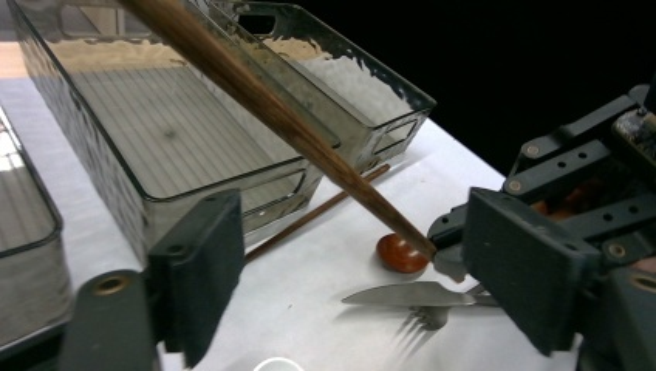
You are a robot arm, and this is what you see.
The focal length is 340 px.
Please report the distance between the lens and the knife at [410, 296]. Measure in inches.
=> 10.5 inches
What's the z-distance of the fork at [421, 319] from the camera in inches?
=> 10.7 inches
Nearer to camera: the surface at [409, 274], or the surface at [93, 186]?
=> the surface at [93, 186]
